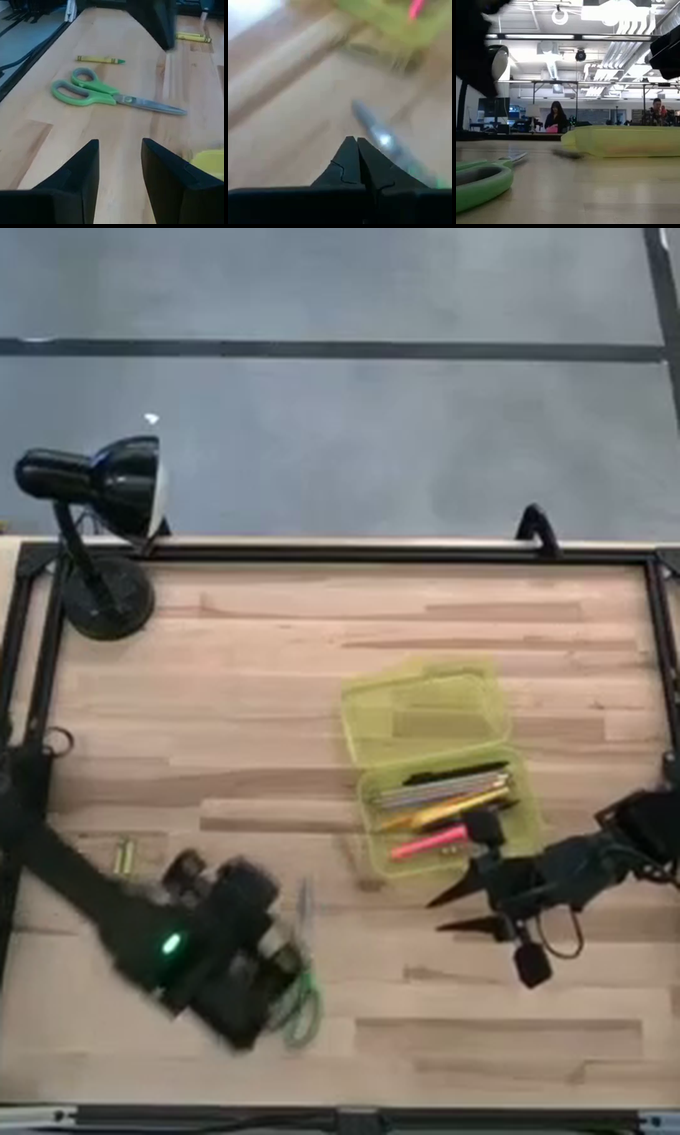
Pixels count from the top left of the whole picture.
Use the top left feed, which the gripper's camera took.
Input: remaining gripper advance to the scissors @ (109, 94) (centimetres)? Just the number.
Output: 18.5
